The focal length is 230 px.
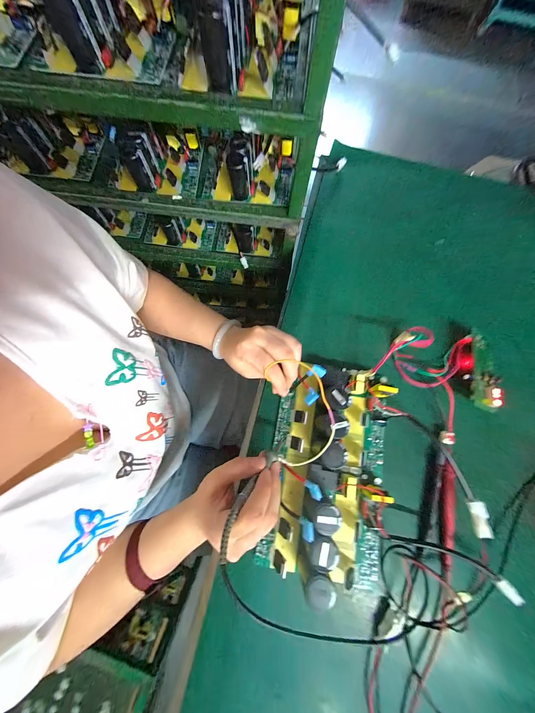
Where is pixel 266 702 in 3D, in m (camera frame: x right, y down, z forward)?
(-0.002, 0.660, 0.431)

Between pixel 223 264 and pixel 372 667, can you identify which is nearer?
pixel 372 667

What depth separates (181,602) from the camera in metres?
0.570

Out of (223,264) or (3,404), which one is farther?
(223,264)

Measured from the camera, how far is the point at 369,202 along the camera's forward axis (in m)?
0.391

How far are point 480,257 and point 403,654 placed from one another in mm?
536

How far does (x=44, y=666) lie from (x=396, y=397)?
0.483 m

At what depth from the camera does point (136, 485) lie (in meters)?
0.268

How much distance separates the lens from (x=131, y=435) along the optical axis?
0.271 m

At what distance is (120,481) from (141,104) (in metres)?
0.399

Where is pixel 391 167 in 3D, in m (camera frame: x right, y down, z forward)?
(0.216, -0.330, 0.393)

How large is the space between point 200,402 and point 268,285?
1.071 ft

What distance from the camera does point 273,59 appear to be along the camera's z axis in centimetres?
24.4

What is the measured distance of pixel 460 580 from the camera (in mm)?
236

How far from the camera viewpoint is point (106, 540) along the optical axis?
0.241 meters

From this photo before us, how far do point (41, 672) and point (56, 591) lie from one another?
107 millimetres

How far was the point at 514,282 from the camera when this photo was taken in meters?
0.362

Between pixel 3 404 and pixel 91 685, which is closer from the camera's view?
pixel 3 404

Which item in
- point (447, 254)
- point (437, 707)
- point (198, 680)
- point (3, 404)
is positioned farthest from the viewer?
point (198, 680)

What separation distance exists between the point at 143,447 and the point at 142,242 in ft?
1.309

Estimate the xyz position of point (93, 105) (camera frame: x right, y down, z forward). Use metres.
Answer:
(-0.185, -0.267, 0.240)

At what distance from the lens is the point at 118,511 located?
9.76 inches

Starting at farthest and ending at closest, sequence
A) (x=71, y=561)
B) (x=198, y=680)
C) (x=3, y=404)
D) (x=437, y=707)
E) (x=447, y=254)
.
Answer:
(x=198, y=680), (x=447, y=254), (x=437, y=707), (x=71, y=561), (x=3, y=404)
